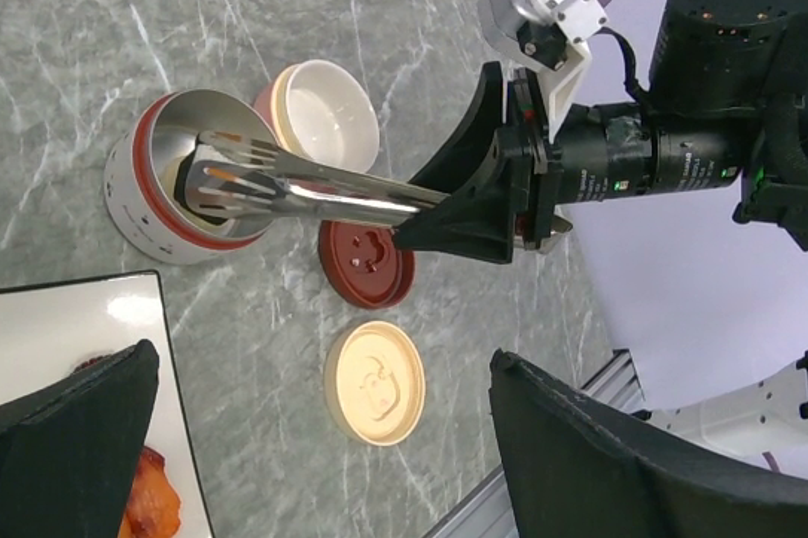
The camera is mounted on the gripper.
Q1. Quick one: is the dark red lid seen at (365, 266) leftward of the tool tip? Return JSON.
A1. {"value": false}

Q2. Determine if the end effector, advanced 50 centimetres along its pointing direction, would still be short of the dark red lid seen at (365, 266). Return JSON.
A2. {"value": false}

